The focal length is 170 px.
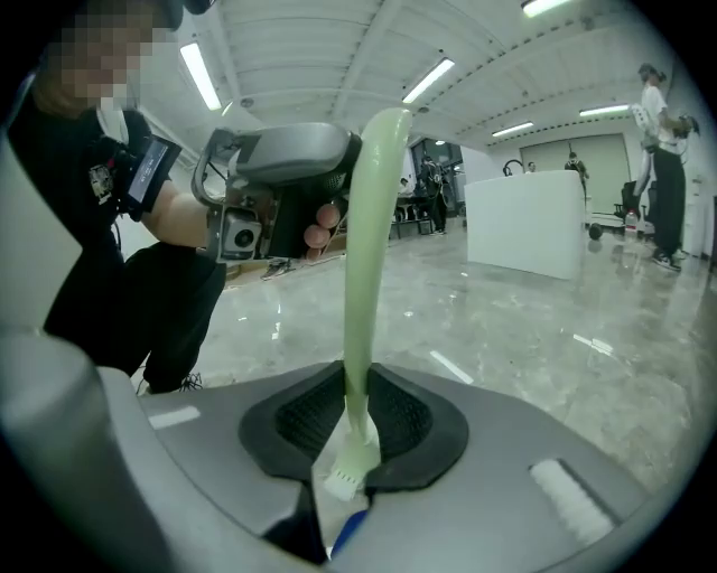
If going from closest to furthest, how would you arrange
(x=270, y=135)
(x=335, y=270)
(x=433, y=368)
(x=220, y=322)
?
1. (x=270, y=135)
2. (x=433, y=368)
3. (x=220, y=322)
4. (x=335, y=270)

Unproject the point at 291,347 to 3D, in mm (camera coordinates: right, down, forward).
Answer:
(-244, 247, 562)

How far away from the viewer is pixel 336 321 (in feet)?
2.282

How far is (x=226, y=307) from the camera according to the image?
110.9 centimetres

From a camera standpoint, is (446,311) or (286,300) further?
(286,300)

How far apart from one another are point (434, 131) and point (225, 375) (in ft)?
17.331

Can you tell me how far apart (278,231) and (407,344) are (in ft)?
1.566

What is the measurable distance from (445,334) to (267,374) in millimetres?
570

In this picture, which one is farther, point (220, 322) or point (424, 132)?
point (424, 132)

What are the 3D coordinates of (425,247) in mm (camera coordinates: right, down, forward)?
(784, -375, 1926)

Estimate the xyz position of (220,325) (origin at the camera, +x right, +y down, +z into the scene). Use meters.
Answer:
(-0.823, 0.272, 0.815)

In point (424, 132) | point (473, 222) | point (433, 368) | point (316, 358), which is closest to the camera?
point (433, 368)

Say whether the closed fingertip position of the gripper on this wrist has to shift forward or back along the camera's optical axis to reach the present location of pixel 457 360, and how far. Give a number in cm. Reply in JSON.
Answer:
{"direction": "forward", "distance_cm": 27.0}

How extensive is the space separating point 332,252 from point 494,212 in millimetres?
2655

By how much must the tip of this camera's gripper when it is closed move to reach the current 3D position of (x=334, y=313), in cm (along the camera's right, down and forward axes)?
(-10.9, 10.7, 65.8)

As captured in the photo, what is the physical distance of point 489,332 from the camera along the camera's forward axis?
0.433 m

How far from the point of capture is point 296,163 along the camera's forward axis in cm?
7.6

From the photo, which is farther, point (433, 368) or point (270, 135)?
point (433, 368)

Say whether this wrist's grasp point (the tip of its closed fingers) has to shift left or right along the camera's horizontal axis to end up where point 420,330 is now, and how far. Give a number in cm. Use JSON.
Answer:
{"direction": "right", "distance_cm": 21.1}

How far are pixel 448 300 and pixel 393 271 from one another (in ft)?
1.970

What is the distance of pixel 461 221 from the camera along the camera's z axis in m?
4.439

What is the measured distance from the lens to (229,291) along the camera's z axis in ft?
5.290

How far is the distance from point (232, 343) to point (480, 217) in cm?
158.0

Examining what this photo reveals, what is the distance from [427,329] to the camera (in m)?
0.533

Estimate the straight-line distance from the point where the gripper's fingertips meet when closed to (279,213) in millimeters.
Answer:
129

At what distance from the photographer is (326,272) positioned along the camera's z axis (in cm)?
160.3

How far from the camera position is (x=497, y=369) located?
30.9cm
